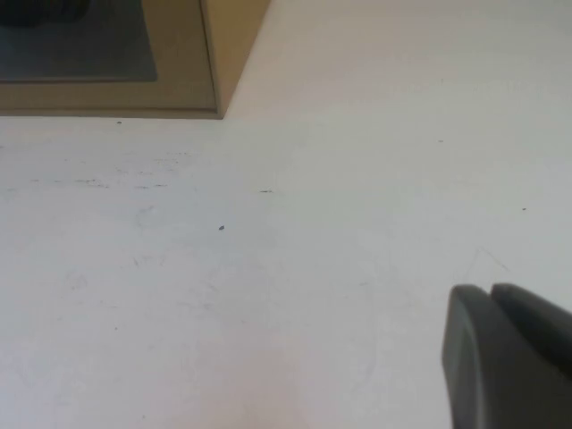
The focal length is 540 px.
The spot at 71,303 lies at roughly 311 mm from the camera.
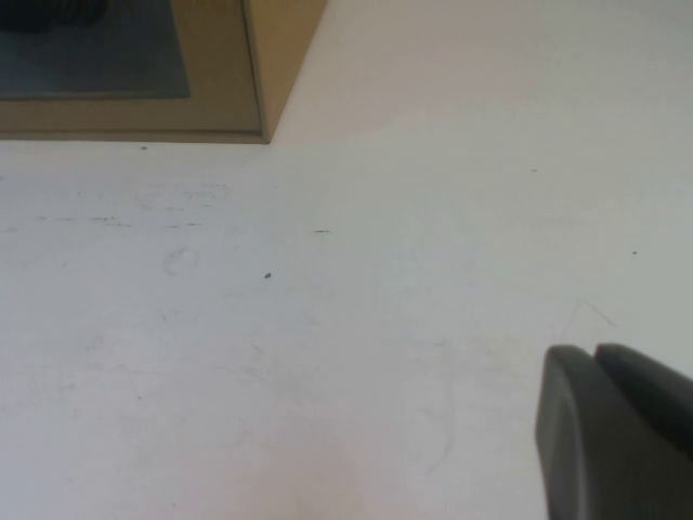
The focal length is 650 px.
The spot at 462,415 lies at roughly 273 mm from the camera.
